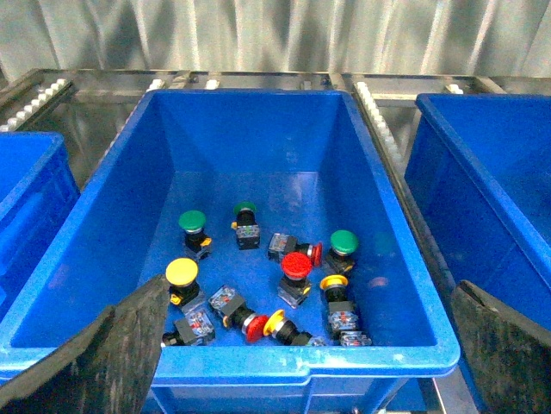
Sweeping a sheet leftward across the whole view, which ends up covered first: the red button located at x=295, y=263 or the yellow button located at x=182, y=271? the red button
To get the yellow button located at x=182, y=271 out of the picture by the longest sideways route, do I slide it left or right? right
